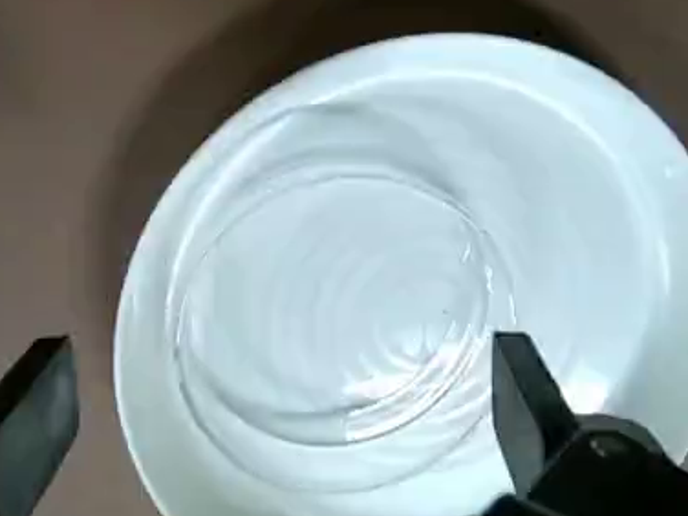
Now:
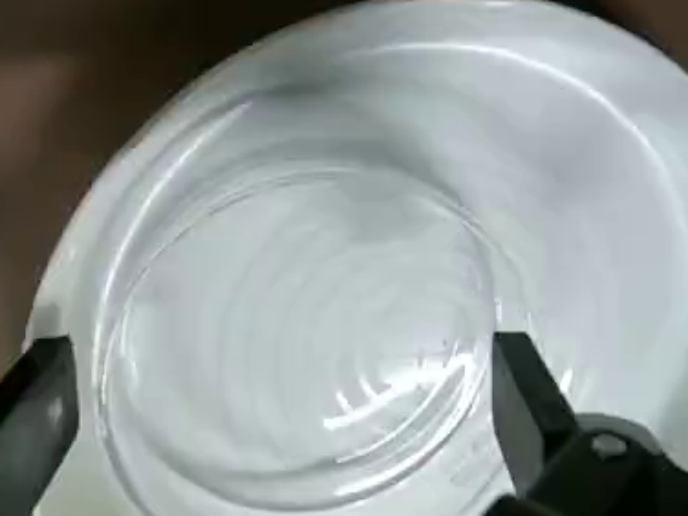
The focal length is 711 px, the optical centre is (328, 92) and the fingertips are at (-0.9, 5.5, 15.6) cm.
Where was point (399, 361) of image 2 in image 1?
[408, 328]
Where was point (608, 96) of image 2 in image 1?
[581, 117]
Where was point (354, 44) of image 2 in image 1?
[374, 72]
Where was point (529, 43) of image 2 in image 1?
[520, 75]
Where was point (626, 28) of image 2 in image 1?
[600, 68]
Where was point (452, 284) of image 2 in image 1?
[451, 265]
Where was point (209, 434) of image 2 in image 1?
[258, 381]
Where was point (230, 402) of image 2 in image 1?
[273, 357]
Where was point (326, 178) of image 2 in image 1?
[352, 178]
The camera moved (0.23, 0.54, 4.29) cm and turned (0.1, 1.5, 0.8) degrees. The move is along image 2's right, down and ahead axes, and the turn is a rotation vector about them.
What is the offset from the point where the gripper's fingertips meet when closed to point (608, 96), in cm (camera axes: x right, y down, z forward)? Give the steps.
In image 1: (581, 117)
Lens distortion: small
With the camera's turn undone = (581, 117) rotated by (-0.1, -1.5, -0.8) degrees = (561, 115)
Parallax in x = 561 - 608 = -47 px
Pixels from centre = 561 - 328 = 233 px
Depth = (focal length * move right - pixels from centre * move ahead) / parallax = (711 * 0.23 - 233 * 4.29) / (-47) = (163.53 - 999.57) / (-47) = -836.04 / (-47) = 17.8 cm
Right of the camera = (x - centre x) * depth / focal length = (608 - 328) * 17.8 / 711 = 7.0 cm
Down from the camera = (y - centre y) * depth / focal length = (96 - 92) * 17.8 / 711 = 0.1 cm
From the fingertips = (right, down, depth) - fingertips = (7.0, 0.1, 17.8) - (-0.9, 5.5, 15.6) = (7.9, -5.4, 2.2) cm
Would closing now pinch that exact spot? no
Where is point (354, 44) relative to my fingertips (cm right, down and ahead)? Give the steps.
In image 1: (374, 72)
Lens distortion: small
With the camera's turn undone = (374, 72) rotated by (-0.1, -1.5, -0.8) degrees = (355, 73)
Parallax in y = 73 - 44 = 29 px
Pixels from centre = 73 - 92 = -19 px
Depth = (focal length * move down - pixels from centre * move ahead) / parallax = (711 * 0.54 - (-19) * 4.29) / 29 = (383.94 - (-81.51)) / 29 = 465.45 / 29 = 16.1 cm
Right of the camera = (x - centre x) * depth / focal length = (354 - 328) * 16.1 / 711 = 0.6 cm
Down from the camera = (y - centre y) * depth / focal length = (44 - 92) * 16.1 / 711 = -1.1 cm
From the fingertips = (right, down, depth) - fingertips = (0.6, -1.1, 16.1) - (-0.9, 5.5, 15.6) = (1.5, -6.6, 0.5) cm
Would closing now pinch that exact spot? no
